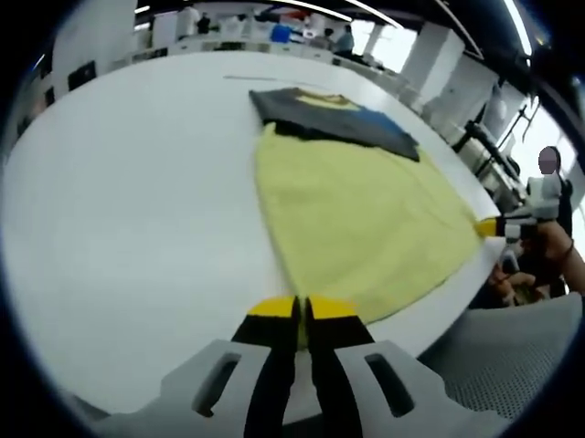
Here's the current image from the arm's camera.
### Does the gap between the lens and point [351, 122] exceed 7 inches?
yes

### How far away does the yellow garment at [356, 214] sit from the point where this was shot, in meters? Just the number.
0.18

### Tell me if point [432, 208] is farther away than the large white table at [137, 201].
yes

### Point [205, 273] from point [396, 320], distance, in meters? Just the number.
0.15

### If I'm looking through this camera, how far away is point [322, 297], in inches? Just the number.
4

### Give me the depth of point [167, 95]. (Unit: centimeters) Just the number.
27

